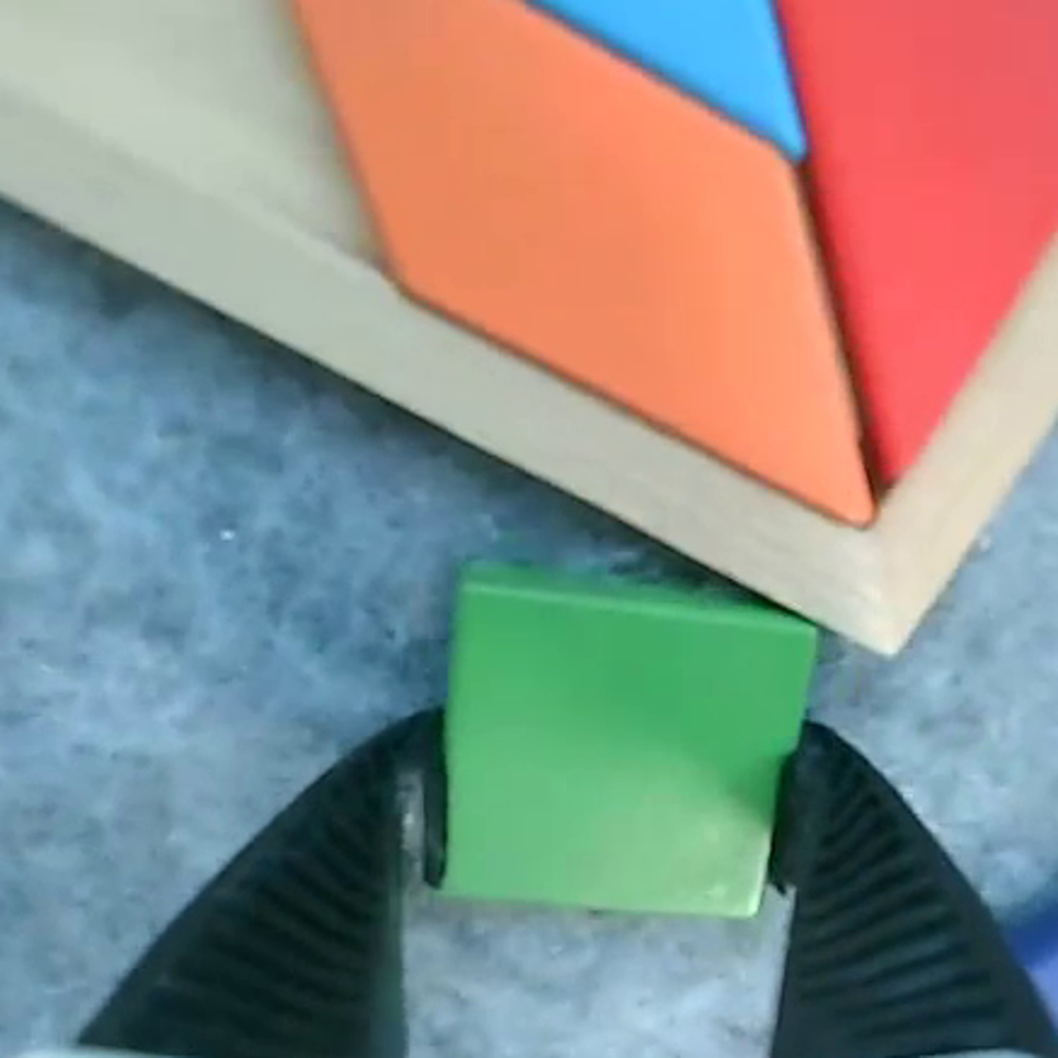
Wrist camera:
How wide should I open the fingers to get around the green square in inches? Around 1.4 inches across.
Need depth of the orange parallelogram from the camera. Answer in inches. The orange parallelogram sits about 3.6 inches away.
